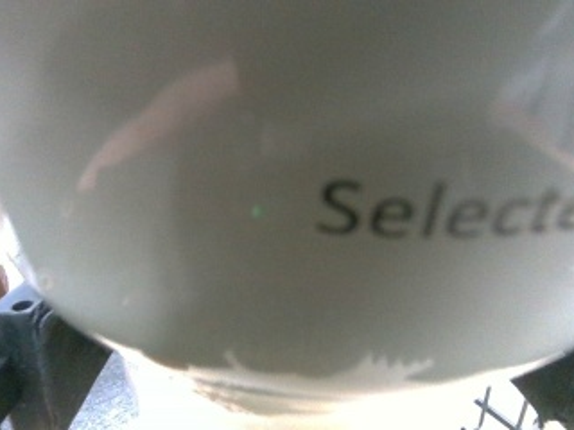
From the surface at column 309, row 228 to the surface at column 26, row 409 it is 3.0 inches.
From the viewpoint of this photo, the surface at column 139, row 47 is 1.7 inches away.
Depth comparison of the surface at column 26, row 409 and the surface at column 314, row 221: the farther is the surface at column 26, row 409.
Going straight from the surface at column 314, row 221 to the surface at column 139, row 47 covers 1.1 inches.
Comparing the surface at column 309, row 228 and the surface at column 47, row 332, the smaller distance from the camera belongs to the surface at column 309, row 228.
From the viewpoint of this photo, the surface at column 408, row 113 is 1.7 inches away.
